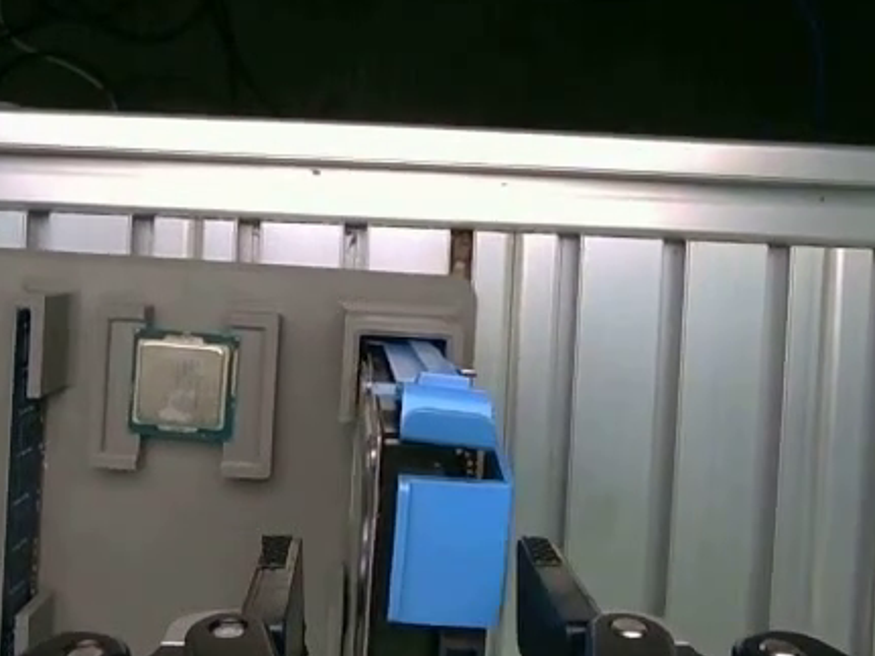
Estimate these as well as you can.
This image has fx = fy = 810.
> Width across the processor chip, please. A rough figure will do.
Roughly 0.03 m.
